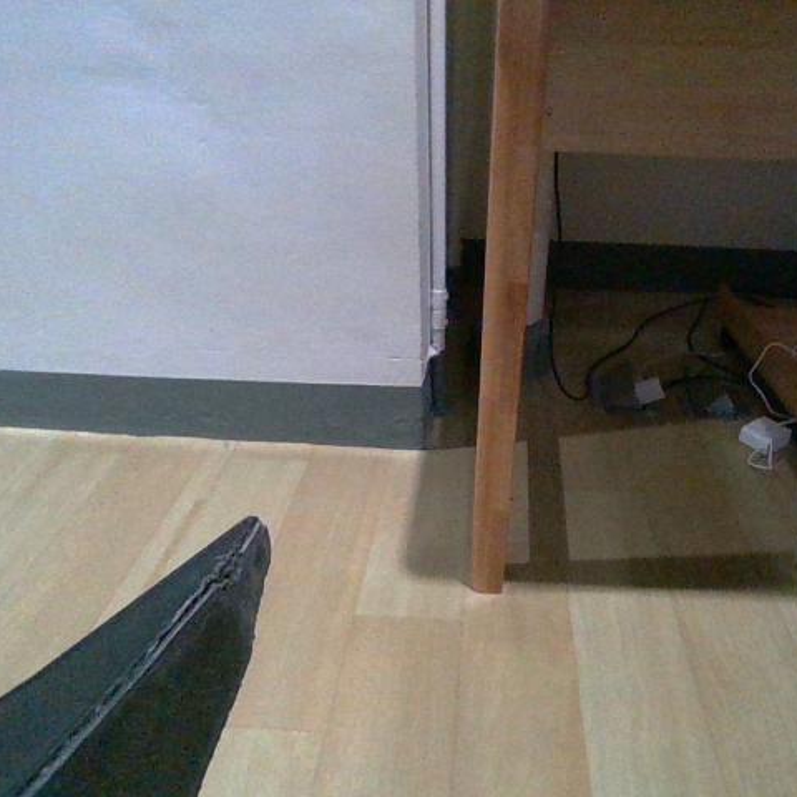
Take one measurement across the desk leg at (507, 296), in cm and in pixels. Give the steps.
True size ~ 3.8 cm
Endpoints: (484, 295), (527, 297)
Size in pixels = sqrt((527 - 484)**2 + (297 - 295)**2) = 43 px
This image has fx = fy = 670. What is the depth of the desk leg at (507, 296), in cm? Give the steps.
Depth = focal length * true size / size in pixels = 670 * 3.8 / 43 = 59.2 cm
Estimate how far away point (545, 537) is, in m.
0.856
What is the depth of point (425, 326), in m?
0.921
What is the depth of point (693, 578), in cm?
79.9
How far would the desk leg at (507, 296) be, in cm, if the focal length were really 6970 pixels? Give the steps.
Depth = focal length * true size / size in pixels = 6970 * 3.8 / 43 = 616.0 cm
